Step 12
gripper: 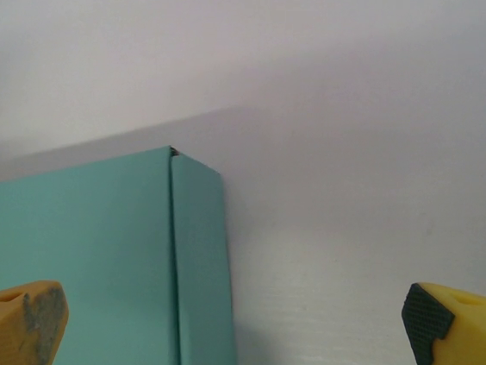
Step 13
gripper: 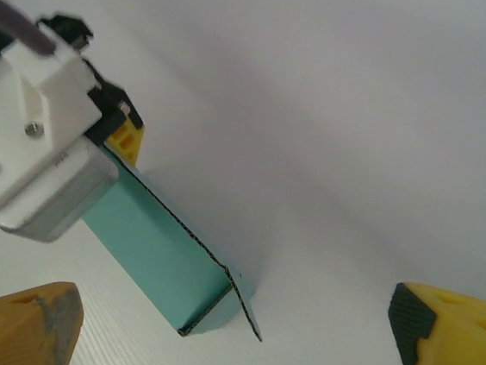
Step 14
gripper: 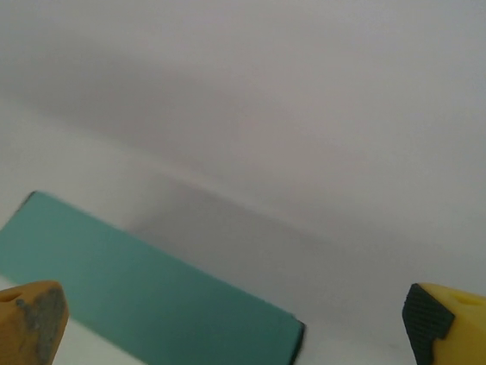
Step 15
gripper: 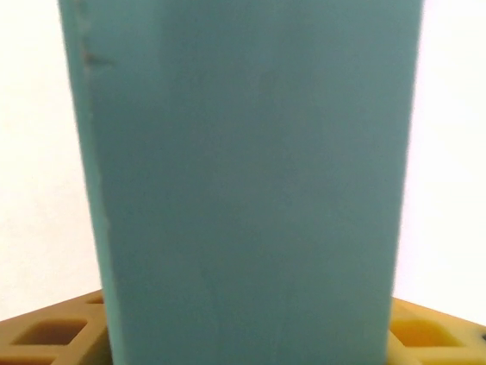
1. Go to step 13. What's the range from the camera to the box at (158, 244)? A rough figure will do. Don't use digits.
Nineteen centimetres
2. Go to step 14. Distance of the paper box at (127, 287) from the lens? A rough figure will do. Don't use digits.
Fifteen centimetres
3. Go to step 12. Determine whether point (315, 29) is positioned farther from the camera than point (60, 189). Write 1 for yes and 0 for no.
1
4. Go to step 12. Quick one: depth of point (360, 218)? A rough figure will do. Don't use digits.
Fifteen centimetres
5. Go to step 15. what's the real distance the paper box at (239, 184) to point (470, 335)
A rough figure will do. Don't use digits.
Six centimetres
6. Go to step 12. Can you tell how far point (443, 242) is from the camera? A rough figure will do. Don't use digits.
Fourteen centimetres
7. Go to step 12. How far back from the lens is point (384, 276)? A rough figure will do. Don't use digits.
Fifteen centimetres
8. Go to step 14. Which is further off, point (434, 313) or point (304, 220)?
Point (304, 220)
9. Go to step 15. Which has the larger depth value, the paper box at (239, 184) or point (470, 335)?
Point (470, 335)
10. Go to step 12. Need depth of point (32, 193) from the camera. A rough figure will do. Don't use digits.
Fifteen centimetres
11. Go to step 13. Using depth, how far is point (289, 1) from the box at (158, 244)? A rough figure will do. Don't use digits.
Thirty-two centimetres
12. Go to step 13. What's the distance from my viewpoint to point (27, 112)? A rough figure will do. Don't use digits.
Eleven centimetres
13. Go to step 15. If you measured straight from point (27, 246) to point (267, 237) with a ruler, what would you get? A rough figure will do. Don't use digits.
Twelve centimetres
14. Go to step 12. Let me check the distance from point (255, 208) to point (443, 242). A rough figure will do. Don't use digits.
Eight centimetres
